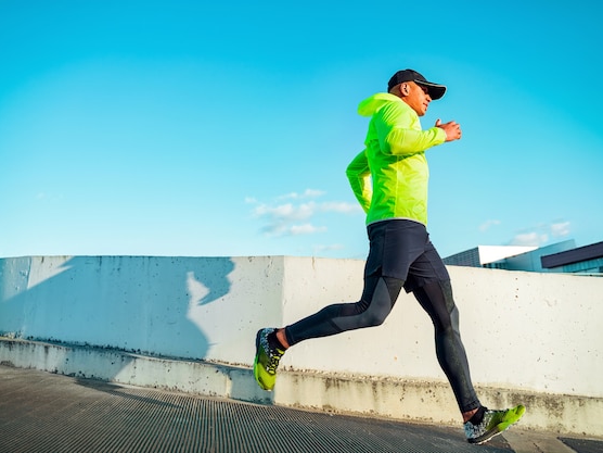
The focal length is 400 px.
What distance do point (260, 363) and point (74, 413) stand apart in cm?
129

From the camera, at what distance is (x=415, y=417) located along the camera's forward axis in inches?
138

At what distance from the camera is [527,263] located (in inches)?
1088

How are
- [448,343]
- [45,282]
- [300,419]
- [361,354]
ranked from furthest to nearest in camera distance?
[45,282]
[361,354]
[300,419]
[448,343]

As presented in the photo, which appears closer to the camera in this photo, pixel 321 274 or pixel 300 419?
pixel 300 419

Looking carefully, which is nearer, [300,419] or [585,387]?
[300,419]

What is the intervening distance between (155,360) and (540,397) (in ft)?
12.1

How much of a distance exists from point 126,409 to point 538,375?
3756 millimetres

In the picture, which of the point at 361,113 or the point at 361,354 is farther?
the point at 361,354

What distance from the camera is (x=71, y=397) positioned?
306cm

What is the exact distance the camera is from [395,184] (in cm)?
241

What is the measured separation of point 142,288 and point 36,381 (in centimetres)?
122

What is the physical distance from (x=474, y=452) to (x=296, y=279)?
6.46 ft

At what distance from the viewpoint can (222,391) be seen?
3.52 m

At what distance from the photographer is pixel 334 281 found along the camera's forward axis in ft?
12.7

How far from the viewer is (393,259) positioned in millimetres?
2262

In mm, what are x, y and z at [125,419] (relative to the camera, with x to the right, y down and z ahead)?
(-1096, 1201, 2484)

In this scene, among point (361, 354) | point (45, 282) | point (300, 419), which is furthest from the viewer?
point (45, 282)

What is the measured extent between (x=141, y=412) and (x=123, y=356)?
1.41m

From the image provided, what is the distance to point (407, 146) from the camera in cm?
225

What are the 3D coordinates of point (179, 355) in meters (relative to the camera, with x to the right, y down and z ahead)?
(-1.22, 1.29, 4.00)

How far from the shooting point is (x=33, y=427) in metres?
2.24

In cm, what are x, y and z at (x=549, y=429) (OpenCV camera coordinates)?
(231, 189, 371)
